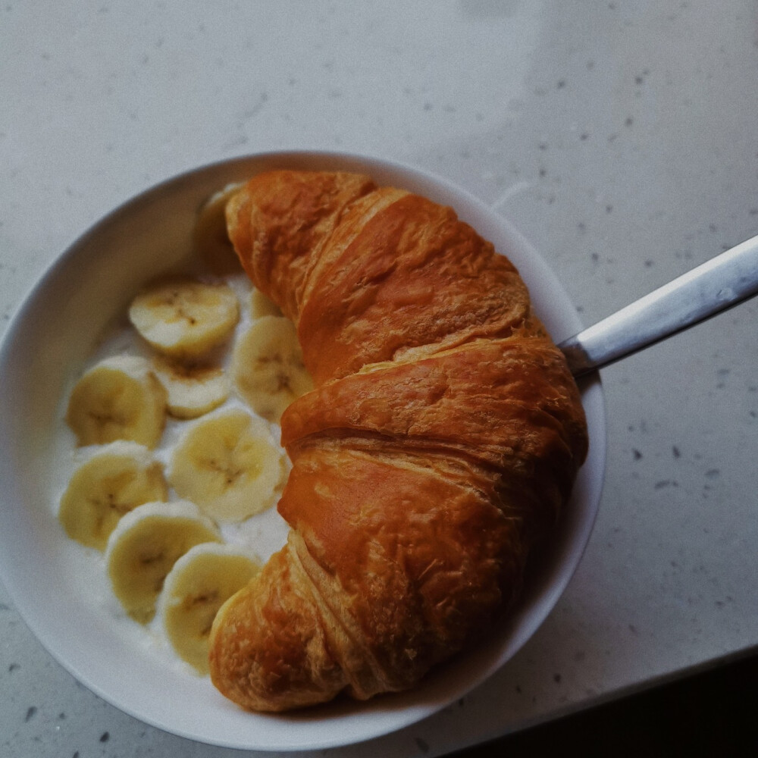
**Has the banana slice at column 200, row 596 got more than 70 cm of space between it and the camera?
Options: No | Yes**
No

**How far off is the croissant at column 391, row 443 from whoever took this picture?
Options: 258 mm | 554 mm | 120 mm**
258 mm

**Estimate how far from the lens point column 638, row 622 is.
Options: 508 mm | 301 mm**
301 mm

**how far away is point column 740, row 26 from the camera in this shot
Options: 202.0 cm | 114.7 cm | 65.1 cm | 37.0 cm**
37.0 cm

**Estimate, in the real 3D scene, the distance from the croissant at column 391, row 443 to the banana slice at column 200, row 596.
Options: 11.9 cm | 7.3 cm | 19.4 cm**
7.3 cm

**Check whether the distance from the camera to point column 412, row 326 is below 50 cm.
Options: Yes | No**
Yes

